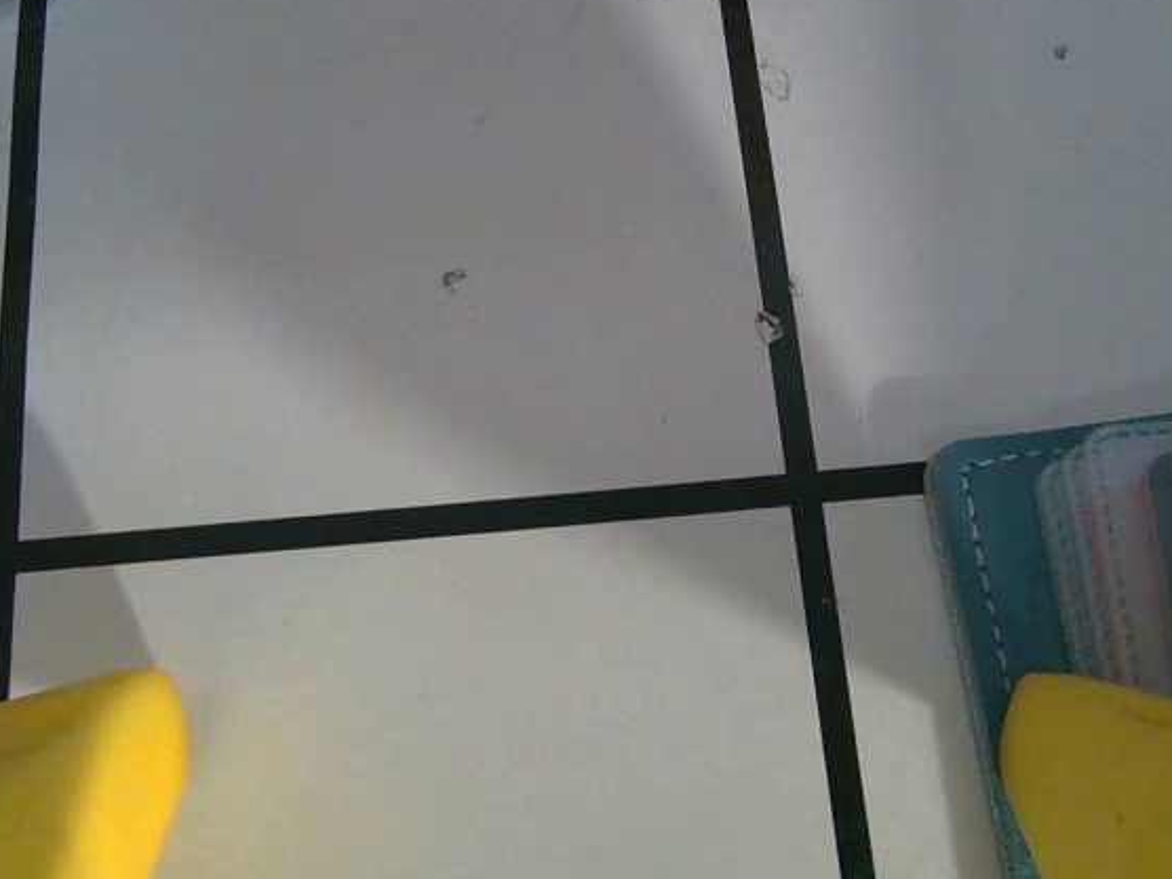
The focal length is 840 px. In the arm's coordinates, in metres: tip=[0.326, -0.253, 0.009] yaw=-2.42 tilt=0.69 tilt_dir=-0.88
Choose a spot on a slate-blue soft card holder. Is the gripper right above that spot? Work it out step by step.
Slate-blue soft card holder: pixel (981, 479)
Going straight down, the gripper lands at: (593, 710)
Error right in the picture ≈ 0.047 m
Error up in the picture ≈ 0.026 m
Picture right, in the arm's axes = (cos(yaw), sin(yaw)) = (cos(-2.42), sin(-2.42)) = (-0.751, -0.661)
Picture up, in the arm's axes = (-sin(yaw), cos(yaw)) = (0.661, -0.751)
Move = error right × picture right + error up × picture up = 0.047 × (-0.751, -0.661) + 0.026 × (0.661, -0.751) = (-0.018, -0.051) m
New position = tip + move = (0.326, -0.253) + (-0.018, -0.051) = (0.308, -0.304) m
Length of the move = √((-0.018)² + (-0.051)²) = 0.054 m
Lined up (within 0.02 m)? 0.054 ≥ 0.02, so no
